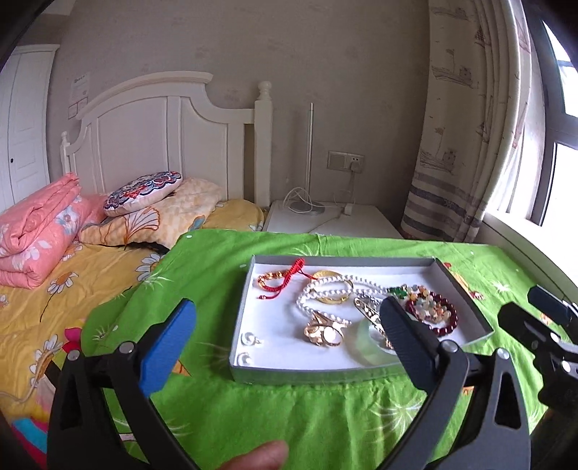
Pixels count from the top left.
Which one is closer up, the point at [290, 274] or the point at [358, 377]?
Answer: the point at [358, 377]
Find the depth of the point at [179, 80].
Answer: 75.6 centimetres
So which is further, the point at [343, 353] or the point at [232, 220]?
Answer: the point at [232, 220]
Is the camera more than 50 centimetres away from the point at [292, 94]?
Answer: yes
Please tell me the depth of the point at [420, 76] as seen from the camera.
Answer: 72.7 centimetres
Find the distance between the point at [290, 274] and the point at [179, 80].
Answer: 105.2 centimetres
